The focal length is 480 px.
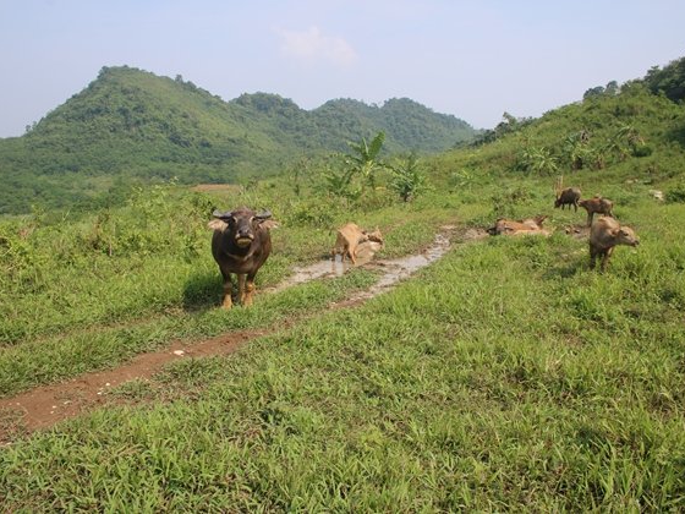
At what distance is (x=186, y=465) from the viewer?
3.14 meters

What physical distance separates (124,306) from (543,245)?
23.4 feet

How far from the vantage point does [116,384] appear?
4669mm

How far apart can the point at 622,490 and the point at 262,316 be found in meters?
4.41

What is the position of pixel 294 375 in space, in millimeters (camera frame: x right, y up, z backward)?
(-446, -1088, -4459)

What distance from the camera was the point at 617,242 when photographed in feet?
21.7

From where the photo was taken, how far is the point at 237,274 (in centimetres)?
681

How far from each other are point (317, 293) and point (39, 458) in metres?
4.26

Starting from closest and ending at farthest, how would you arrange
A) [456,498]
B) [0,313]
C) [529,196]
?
[456,498] → [0,313] → [529,196]

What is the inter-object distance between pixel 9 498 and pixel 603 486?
3.63 metres

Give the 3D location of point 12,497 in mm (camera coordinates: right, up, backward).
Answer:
(-2049, -1494, -2997)

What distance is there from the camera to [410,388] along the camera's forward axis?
4.14 metres

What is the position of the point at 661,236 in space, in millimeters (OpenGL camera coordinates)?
(5783, 366, -8811)

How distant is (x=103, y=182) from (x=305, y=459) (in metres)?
69.0

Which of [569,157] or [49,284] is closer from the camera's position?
[49,284]

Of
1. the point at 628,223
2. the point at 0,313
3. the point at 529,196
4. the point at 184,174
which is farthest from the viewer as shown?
the point at 184,174

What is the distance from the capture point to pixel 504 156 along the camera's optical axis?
3102 centimetres

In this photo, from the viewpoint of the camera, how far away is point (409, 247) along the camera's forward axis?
1037 centimetres

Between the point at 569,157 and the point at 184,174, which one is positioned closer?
the point at 569,157

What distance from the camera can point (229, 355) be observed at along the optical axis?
16.9 ft

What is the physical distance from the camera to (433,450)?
3361 millimetres

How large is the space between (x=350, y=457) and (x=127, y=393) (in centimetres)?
237

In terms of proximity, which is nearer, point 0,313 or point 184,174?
point 0,313
